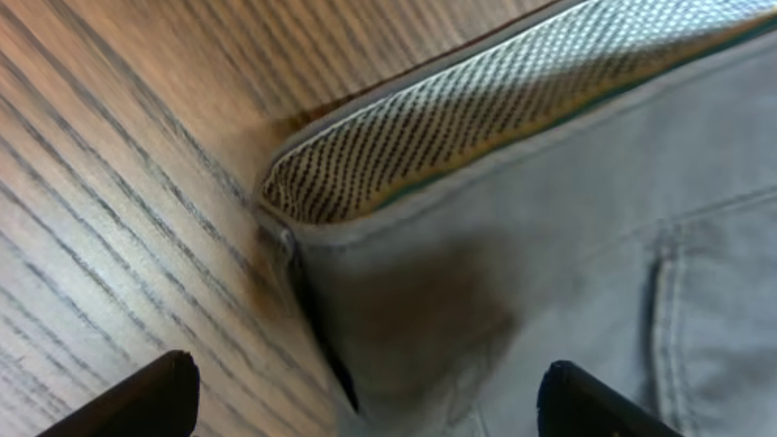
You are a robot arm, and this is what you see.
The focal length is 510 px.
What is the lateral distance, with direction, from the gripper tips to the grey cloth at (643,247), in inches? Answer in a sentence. Seen from the wrist camera, the grey cloth at (643,247) is offset from the fingertips by 2.4 inches to the right.
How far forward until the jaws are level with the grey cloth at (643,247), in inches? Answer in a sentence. Only counting the approach direction, the grey cloth at (643,247) is forward of the fingertip plane by 1.0 inches.
